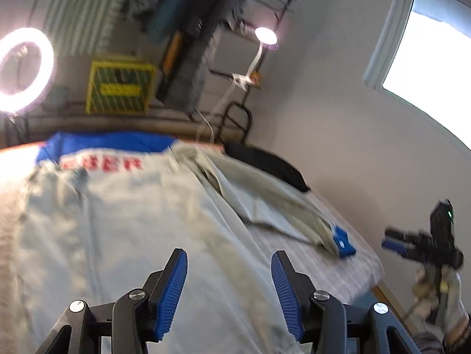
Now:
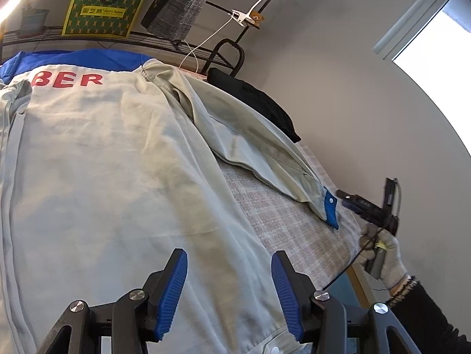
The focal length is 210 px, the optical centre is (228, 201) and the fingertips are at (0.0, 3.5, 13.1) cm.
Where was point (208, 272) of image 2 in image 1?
[246, 302]
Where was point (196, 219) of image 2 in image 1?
[234, 267]
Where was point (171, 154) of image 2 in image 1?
[209, 223]
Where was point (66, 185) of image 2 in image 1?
[135, 249]
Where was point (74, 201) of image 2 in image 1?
[144, 260]
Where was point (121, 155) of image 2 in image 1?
[172, 226]
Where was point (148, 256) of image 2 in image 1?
[204, 295]
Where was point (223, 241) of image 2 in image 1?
[254, 279]
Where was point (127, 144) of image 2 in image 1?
[174, 218]
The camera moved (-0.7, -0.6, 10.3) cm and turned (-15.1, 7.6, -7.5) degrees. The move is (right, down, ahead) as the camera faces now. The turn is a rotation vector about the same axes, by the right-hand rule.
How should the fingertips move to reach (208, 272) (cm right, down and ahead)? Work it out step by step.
Same point in image 1: (246, 302)
Lens distortion: too large to triangulate
Estimated depth ≈ 21.3 cm
Right of the camera ≈ -2.1 cm
Down from the camera ≈ 7.5 cm
Offset = (right, down, depth) - fingertips = (-2.1, 7.5, 21.3) - (0.0, 3.5, 13.1) = (-2.1, 4.0, 8.2) cm
Would closing now pinch that exact spot? no
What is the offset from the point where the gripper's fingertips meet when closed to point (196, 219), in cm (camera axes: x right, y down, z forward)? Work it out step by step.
Same point in image 1: (234, 267)
Lens distortion: too large to triangulate
Estimated depth ≈ 23.8 cm
Right of the camera = (x - centre x) · depth / focal length = (196 - 228) · 23.8 / 210 = -3.6 cm
Down from the camera = (y - centre y) · depth / focal length = (219 - 201) · 23.8 / 210 = 2.0 cm
Offset = (right, down, depth) - fingertips = (-3.6, 2.0, 23.8) - (0.0, 3.5, 13.1) = (-3.6, -1.5, 10.7) cm
Would closing now pinch that exact spot? no
